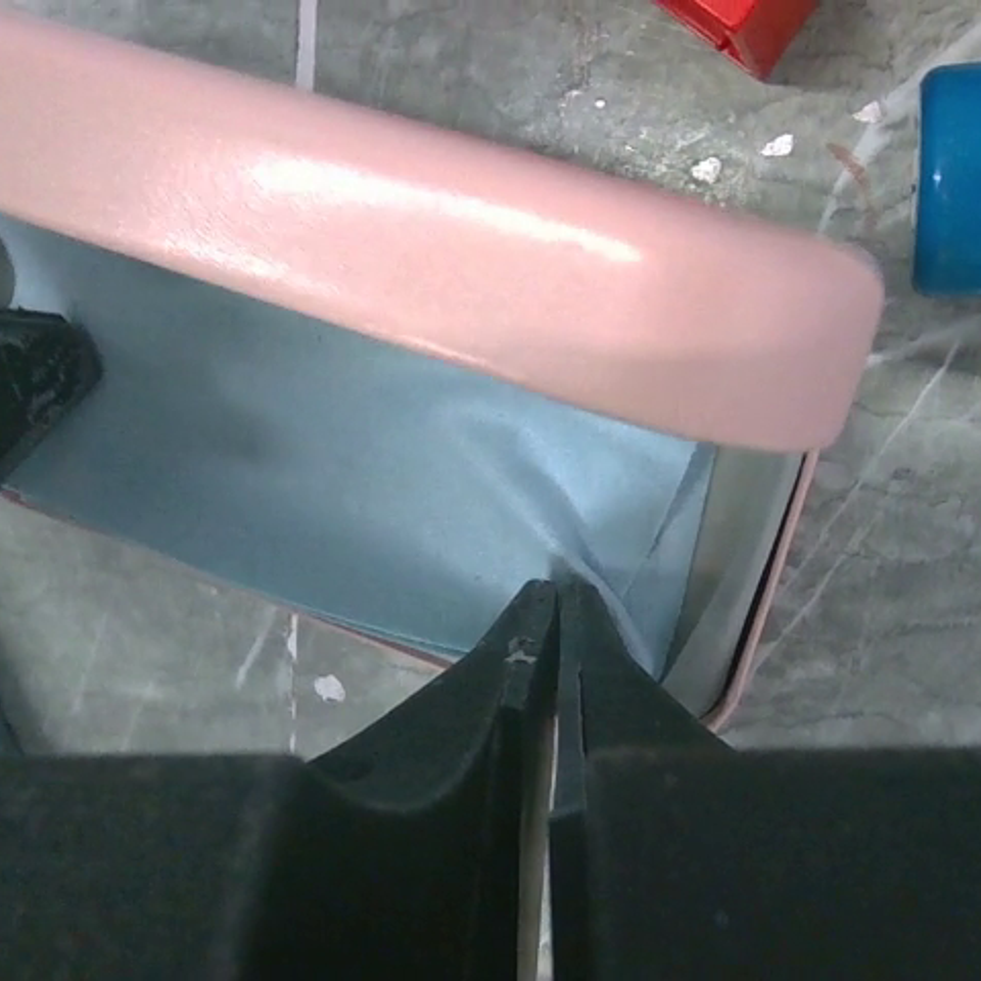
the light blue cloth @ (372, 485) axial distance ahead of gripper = 0.8 inches.
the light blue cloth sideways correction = 1.3 inches to the left.
